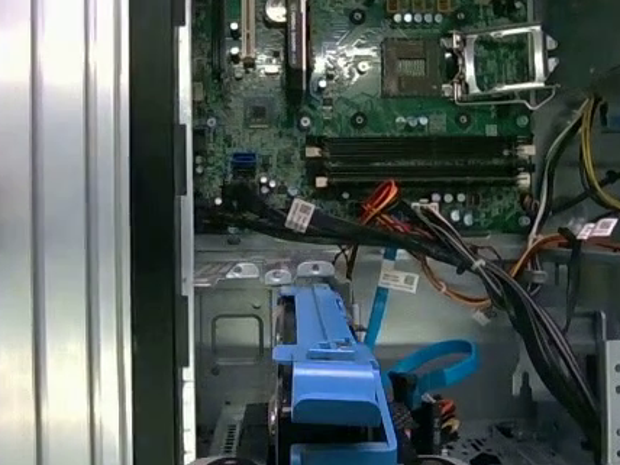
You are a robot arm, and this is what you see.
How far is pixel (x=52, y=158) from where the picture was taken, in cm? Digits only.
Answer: 41.5
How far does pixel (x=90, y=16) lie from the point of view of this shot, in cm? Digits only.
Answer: 41.7
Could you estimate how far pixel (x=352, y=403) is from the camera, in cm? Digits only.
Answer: 11.7
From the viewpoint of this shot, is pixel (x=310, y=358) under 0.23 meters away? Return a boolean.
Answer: True
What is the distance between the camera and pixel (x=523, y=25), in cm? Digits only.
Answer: 39.4
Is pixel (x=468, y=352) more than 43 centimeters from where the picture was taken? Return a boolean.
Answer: False
